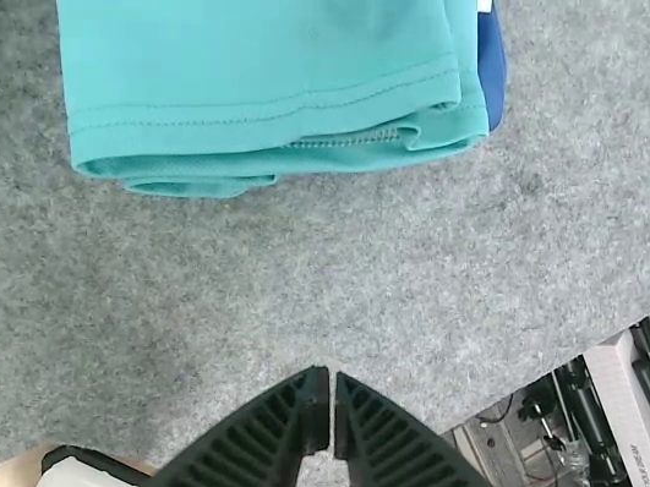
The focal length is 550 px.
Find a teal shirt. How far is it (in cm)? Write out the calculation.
Pixel: (272, 85)
Edges: (65, 99), (503, 99)
Span in the image = 503 - 65 = 438 px
True span ≈ 16.3 cm
Distance = focal length × true span / span in the image = 550 × 16.3 / 438 = 20.5 cm
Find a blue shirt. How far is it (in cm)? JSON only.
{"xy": [492, 72], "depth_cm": 22.2}
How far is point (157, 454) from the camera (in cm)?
26.4
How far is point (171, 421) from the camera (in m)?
0.264
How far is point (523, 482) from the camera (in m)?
1.262
